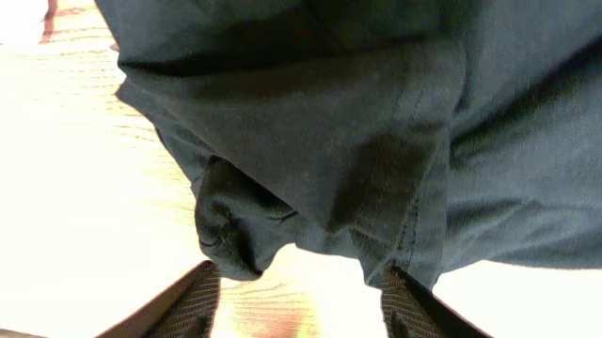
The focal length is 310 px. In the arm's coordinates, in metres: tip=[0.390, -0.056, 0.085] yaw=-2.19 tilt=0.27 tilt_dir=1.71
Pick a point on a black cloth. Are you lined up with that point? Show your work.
Black cloth: at (377, 125)
Going straight down, the gripper lands at: (327, 160)
Gap right in the image: about 0.021 m
Gap up in the image: about 0.019 m
Image right, in the arm's axes = (cos(yaw), sin(yaw)) = (cos(-2.19), sin(-2.19)) = (-0.580, -0.814)
Image up, in the arm's axes = (-sin(yaw), cos(yaw)) = (0.814, -0.580)
Move = gap right * image right + gap up * image up = 0.021 * (-0.580, -0.814) + 0.019 * (0.814, -0.580) = (0.003, -0.028) m
New position = tip + move = (0.390, -0.056) + (0.003, -0.028) = (0.393, -0.084) m
Length of the move = sqrt(0.003^2 + (-0.028)^2) = 0.028 m
Lined up (within 0.02 m)? 0.028 >= 0.02, so no
